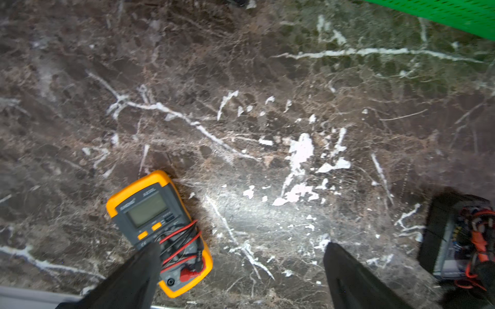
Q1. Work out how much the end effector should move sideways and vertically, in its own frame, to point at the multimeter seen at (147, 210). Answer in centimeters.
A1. left 11.2; down 6.1

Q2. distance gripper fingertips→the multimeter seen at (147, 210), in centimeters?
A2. 15.8

